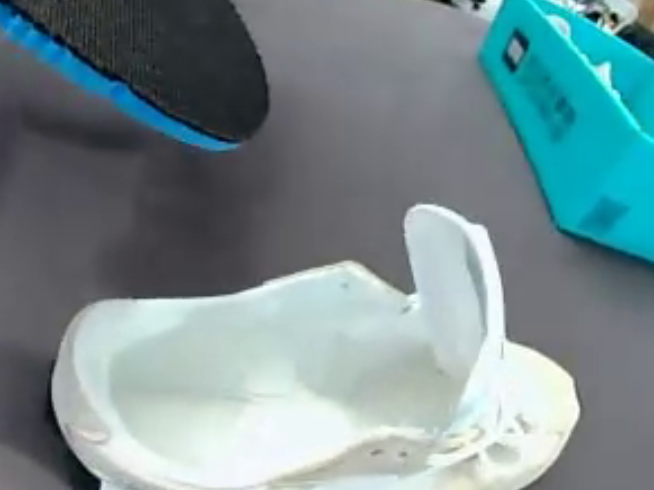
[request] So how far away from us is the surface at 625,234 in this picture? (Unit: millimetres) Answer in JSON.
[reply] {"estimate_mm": 438}
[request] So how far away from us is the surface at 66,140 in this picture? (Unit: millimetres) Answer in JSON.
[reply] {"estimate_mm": 364}
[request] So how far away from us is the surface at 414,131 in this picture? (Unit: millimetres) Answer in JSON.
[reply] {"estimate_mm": 475}
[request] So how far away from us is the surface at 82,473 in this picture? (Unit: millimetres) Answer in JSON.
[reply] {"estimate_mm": 205}
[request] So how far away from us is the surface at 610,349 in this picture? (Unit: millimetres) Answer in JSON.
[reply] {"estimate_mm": 363}
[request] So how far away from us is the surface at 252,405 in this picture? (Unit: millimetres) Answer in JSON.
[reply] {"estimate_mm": 212}
